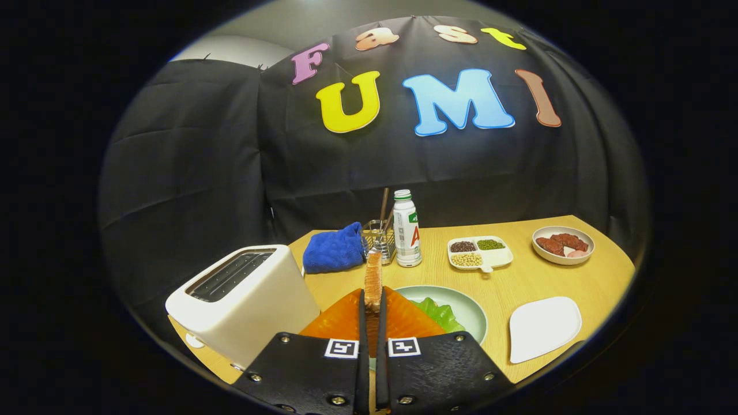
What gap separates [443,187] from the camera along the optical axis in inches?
23.98

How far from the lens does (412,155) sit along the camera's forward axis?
61.6 centimetres

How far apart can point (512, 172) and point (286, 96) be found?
112.5cm

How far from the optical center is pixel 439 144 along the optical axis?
22.33 inches

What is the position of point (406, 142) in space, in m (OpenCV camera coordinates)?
(0.113, -0.293, 0.610)

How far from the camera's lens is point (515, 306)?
219 millimetres

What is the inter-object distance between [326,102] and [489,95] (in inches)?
26.22

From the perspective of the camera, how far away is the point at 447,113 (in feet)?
1.69

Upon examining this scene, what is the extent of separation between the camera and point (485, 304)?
257 mm

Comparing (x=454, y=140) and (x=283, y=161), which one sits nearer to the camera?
(x=454, y=140)

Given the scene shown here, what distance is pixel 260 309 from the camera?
5.78 inches

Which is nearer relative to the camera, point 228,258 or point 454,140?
point 228,258

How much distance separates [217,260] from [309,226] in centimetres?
53.3

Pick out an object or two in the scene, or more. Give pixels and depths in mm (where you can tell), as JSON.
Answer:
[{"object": "wooden table", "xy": [519, 276], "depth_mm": 292}, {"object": "bread slice", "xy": [373, 278]}, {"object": "green plate", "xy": [470, 314], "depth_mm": 226}]

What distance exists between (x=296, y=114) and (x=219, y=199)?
0.60m

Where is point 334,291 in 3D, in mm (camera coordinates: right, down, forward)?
(-87, 192, 377)

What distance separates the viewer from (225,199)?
2.338 ft

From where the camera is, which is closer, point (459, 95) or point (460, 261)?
point (460, 261)
